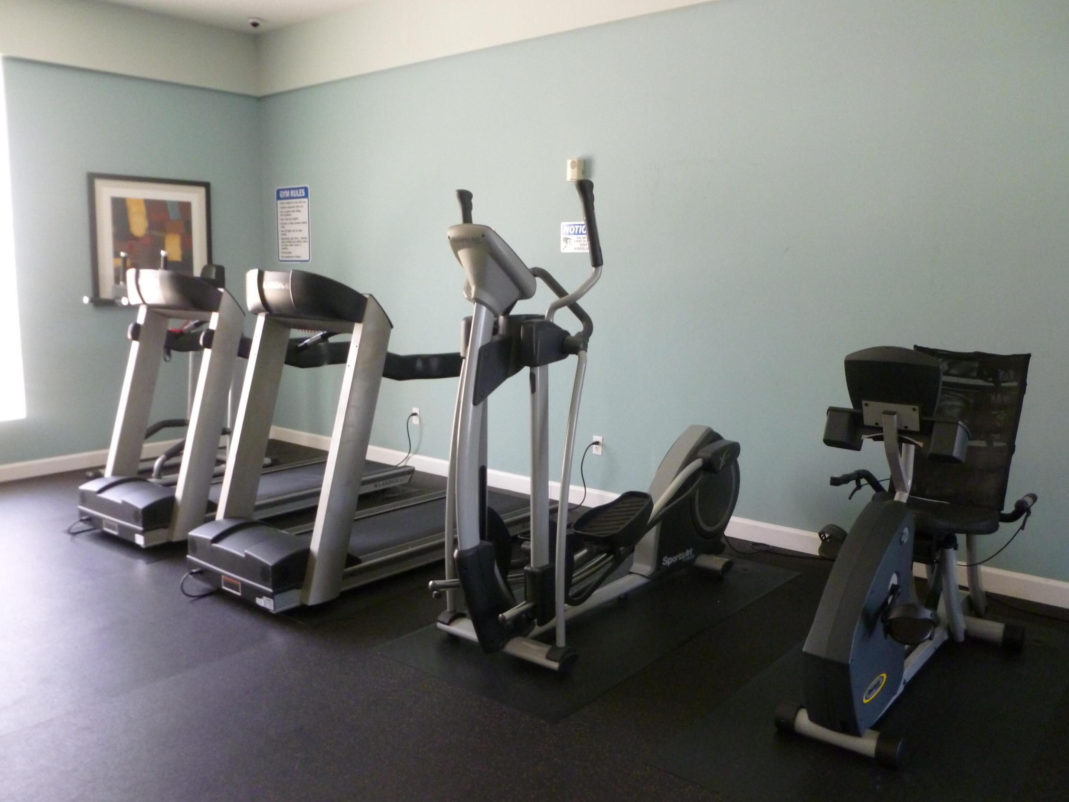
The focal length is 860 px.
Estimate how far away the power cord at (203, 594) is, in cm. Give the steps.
Endpoints: (189, 569), (212, 595)
Real size ≈ 15.2 cm
Apparent size = √((212 - 189)² + (595 - 569)²) = 35 px
Distance = focal length × real size / apparent size = 860 × 15.2 / 35 = 373.5 cm
